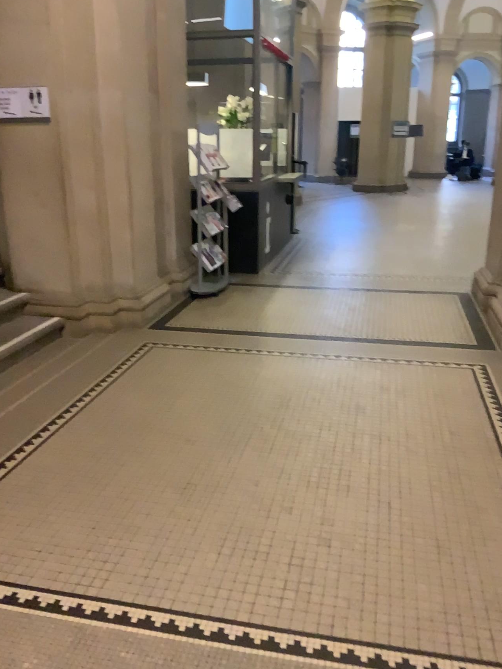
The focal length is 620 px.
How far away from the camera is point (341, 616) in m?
2.02

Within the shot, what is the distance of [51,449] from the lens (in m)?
3.08

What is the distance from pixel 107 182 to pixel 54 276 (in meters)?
0.84

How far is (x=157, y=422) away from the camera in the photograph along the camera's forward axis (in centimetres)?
336

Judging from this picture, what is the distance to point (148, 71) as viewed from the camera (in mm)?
4837

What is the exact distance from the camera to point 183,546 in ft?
7.71

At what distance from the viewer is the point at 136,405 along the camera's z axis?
11.8 feet

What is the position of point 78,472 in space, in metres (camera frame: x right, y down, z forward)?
(-0.80, 0.64, 2.86)

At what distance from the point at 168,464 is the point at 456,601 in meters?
1.39

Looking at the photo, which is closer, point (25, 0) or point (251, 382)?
point (251, 382)

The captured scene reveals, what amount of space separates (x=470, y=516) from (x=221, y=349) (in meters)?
2.37

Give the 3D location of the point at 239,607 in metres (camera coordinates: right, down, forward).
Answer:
(-0.04, 0.89, 2.05)

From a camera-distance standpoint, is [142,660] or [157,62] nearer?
[142,660]

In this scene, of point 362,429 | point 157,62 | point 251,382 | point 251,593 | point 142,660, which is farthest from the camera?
point 157,62

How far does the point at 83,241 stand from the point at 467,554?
11.8 ft

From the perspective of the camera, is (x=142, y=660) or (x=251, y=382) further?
(x=251, y=382)

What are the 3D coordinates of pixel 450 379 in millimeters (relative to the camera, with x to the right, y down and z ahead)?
(1261, 282, 3969)

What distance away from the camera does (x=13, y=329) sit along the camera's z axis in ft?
14.5

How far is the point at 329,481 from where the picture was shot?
2.81 metres

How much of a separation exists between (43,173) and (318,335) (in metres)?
2.42

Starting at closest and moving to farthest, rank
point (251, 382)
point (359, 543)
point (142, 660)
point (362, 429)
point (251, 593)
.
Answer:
1. point (142, 660)
2. point (251, 593)
3. point (359, 543)
4. point (362, 429)
5. point (251, 382)

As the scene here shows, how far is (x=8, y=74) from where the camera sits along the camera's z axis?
4.41m

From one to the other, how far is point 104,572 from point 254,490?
0.77 meters
